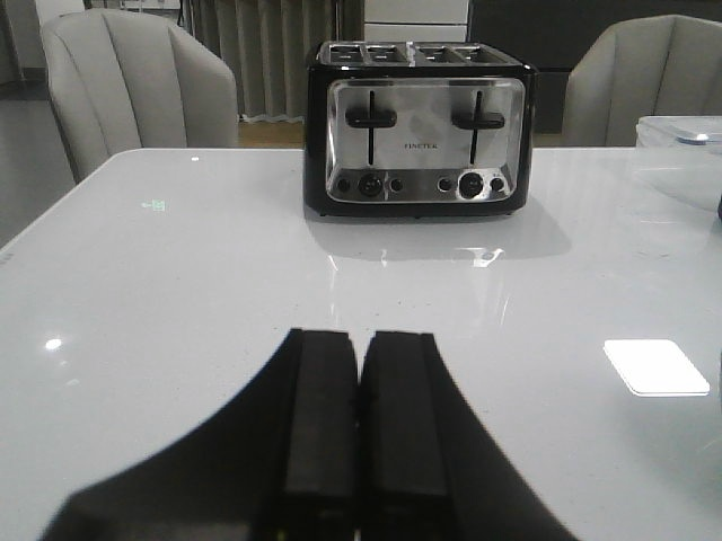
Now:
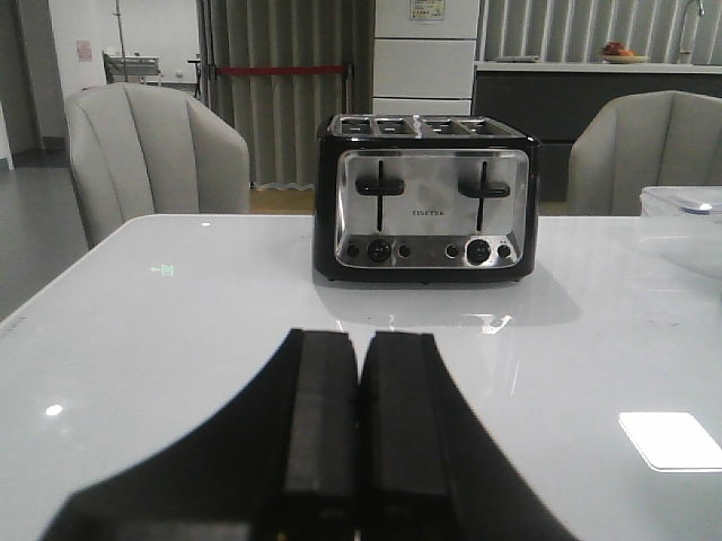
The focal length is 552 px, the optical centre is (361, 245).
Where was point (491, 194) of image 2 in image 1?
[485, 125]
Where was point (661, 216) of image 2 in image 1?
[656, 147]
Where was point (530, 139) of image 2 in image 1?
[527, 67]
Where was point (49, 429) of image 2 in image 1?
[46, 363]
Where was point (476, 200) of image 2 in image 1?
[470, 131]
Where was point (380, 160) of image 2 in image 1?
[371, 90]
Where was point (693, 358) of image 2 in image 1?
[680, 289]
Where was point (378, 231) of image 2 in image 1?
[369, 165]
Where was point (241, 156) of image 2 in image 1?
[228, 86]
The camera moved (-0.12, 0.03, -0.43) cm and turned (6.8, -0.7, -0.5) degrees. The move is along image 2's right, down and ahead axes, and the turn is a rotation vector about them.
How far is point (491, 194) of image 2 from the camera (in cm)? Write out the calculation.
Match in image 1: (485, 125)
Lens distortion: small
Corrected for the turn = (485, 125) rotated by (-6.8, 0.7, 0.5) degrees = (491, 193)
Shift in y = 193 - 194 = -1 px, too small to triangulate
Depth ≈ 60.1 cm
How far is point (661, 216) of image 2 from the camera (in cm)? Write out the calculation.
Match in image 1: (656, 147)
Lens distortion: small
Corrected for the turn = (656, 147) rotated by (-6.8, 0.7, 0.5) degrees = (661, 216)
Shift in x = 661 - 661 = 0 px, too small to triangulate
Depth ≈ 75.4 cm
